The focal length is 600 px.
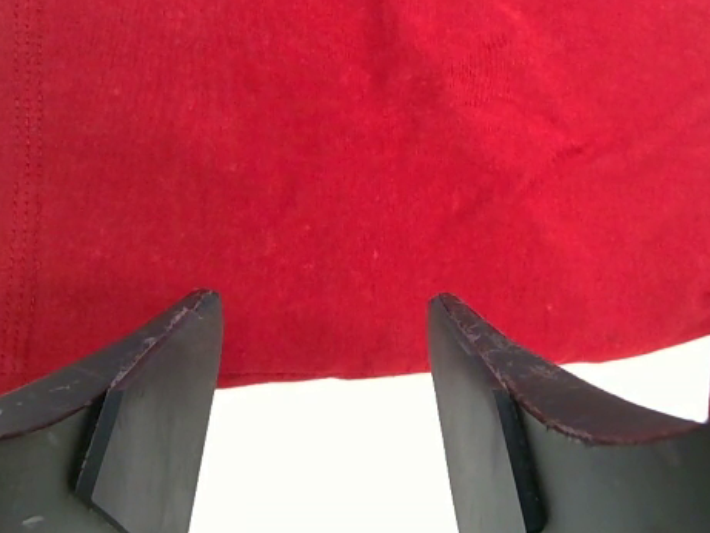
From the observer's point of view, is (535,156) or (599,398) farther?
(535,156)

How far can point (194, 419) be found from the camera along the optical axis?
14.5 centimetres

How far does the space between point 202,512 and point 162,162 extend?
127mm

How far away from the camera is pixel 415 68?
0.821ft

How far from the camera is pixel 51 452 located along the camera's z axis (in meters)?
0.08

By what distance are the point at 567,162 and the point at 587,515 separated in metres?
0.24

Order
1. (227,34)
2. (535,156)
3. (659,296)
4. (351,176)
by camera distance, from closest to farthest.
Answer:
(227,34) < (351,176) < (535,156) < (659,296)

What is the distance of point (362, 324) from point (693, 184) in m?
0.21

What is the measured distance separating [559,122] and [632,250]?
77 mm

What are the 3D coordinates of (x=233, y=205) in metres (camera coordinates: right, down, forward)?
(-0.045, -0.022, 0.221)

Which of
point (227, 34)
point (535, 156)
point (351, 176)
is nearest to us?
point (227, 34)

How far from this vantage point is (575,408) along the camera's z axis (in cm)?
8.0

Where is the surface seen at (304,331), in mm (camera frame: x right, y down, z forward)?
(-19, 25, 232)

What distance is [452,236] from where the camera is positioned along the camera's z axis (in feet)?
0.85

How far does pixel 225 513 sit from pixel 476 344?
14.8cm

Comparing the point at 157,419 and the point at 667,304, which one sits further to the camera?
the point at 667,304

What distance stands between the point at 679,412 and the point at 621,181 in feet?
0.43

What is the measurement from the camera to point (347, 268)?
0.24 m

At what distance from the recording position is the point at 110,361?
103mm

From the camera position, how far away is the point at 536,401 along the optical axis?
0.09m

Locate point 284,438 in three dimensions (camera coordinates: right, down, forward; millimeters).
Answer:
(-27, 66, 234)

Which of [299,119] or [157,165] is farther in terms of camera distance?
[299,119]

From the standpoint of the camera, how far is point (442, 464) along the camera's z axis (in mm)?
263
